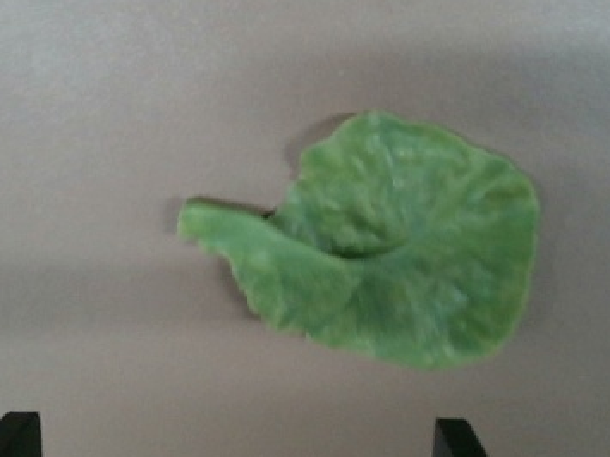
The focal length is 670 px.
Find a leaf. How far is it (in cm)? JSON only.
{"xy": [396, 255], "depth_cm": 27.9}
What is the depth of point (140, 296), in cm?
28.7
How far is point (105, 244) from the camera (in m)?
0.281
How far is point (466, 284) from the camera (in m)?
0.283
